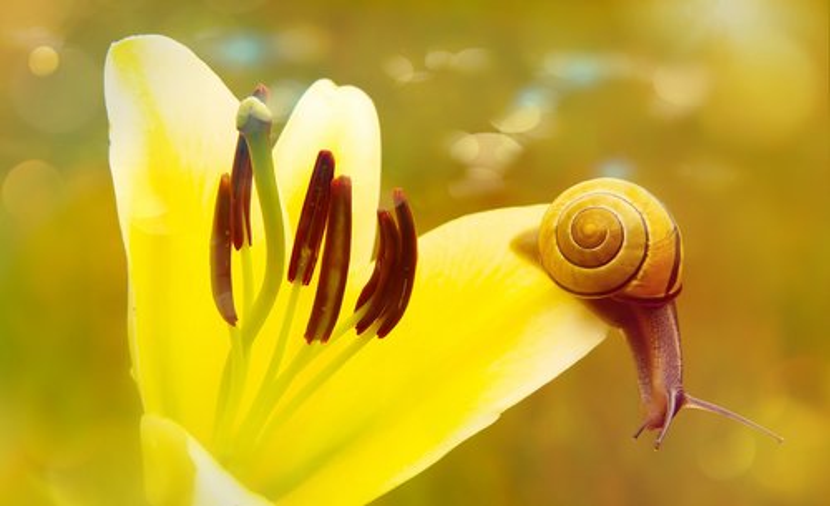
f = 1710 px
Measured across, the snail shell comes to 2.2 cm.
